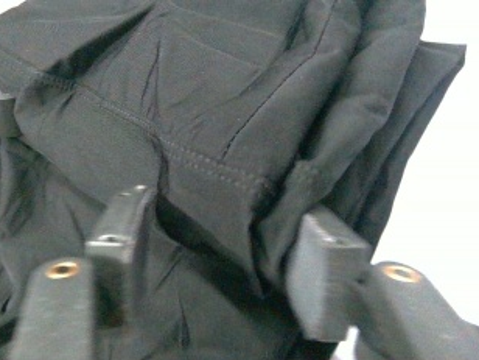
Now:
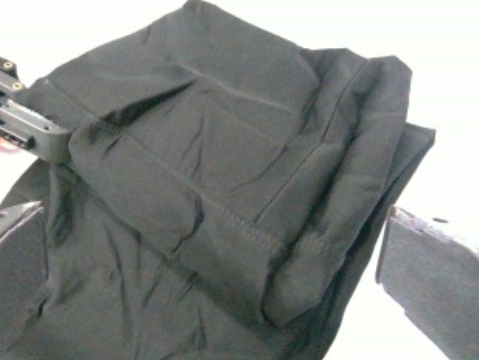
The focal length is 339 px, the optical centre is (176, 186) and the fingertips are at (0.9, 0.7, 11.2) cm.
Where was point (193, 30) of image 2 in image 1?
out of view
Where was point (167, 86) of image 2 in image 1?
[119, 19]
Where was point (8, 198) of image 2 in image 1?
out of view
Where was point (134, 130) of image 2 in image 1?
[88, 79]
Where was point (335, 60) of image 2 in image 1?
out of view
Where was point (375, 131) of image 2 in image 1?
[385, 42]
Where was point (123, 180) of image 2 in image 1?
[80, 141]
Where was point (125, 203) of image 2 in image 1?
[84, 169]
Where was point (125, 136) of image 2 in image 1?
[79, 89]
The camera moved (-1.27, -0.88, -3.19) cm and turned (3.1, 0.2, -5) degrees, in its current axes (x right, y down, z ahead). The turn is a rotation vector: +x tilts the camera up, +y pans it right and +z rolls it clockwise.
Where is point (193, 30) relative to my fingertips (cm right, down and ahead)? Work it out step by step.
Match in image 1: out of view, so can't triangulate
Estimated depth ~ 22.0 cm
Right of the camera = (x - centre x) * depth / focal length = (193 - 176) * 22.0 / 339 = 1.1 cm
Down from the camera = (y - centre y) * depth / focal length = (30 - 186) * 22.0 / 339 = -10.1 cm
Offset = (right, down, depth) - fingertips = (1.1, -10.1, 22.0) - (0.9, 0.7, 11.2) = (0.2, -10.8, 10.8) cm
Between the fingers? no
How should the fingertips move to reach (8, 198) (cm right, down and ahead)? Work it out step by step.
Match in image 1: out of view, so can't triangulate
Estimated depth ~ 21.9 cm
Right of the camera = (x - centre x) * depth / focal length = (8 - 176) * 21.9 / 339 = -10.9 cm
Down from the camera = (y - centre y) * depth / focal length = (198 - 186) * 21.9 / 339 = 0.8 cm
Offset = (right, down, depth) - fingertips = (-10.9, 0.8, 21.9) - (0.9, 0.7, 11.2) = (-11.8, 0.1, 10.7) cm
Between the fingers? no
